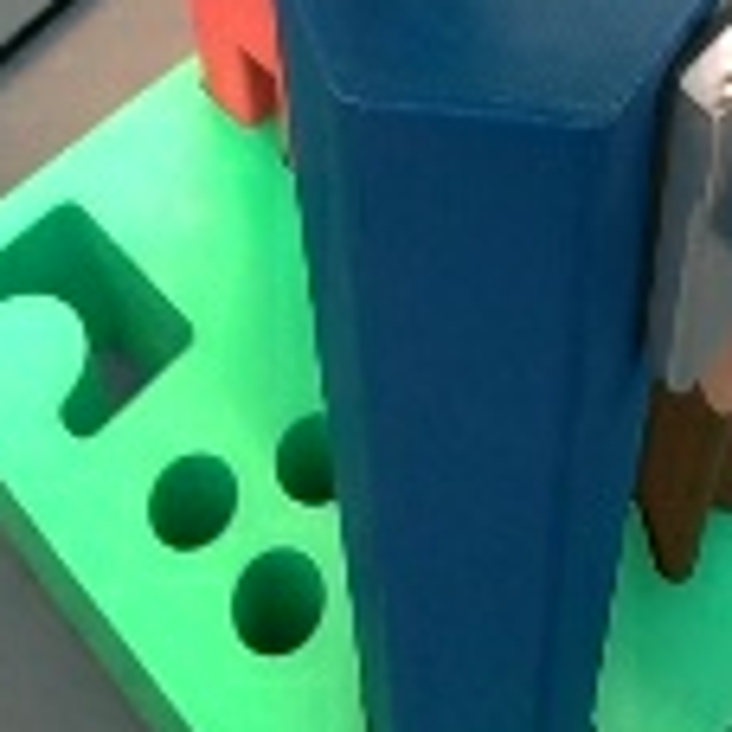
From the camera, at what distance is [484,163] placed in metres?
0.104

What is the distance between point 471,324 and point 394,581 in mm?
45

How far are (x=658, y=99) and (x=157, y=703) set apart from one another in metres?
0.183

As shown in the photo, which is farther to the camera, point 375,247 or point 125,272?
point 125,272

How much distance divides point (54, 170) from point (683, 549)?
0.205 meters

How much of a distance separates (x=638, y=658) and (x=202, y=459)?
0.116 m

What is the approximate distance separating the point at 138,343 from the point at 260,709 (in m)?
0.130

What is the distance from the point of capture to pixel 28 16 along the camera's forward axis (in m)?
0.428

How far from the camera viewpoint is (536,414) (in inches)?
4.90

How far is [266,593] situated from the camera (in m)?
0.256

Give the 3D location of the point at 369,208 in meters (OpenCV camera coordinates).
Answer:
(0.001, -0.013, 0.110)

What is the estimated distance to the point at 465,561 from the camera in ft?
0.479

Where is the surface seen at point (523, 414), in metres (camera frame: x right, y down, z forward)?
(0.020, 0.005, 0.125)

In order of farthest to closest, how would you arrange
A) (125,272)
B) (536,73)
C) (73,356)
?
(125,272)
(73,356)
(536,73)

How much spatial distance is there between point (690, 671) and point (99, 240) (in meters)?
0.193

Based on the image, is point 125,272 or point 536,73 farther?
point 125,272

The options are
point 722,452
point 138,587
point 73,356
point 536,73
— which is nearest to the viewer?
point 536,73

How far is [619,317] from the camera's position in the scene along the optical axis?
0.123m

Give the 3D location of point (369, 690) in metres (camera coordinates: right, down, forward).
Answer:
(0.001, 0.048, 0.200)

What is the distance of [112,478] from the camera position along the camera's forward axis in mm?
262

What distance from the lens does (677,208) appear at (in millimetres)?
114

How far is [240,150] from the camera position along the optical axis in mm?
317
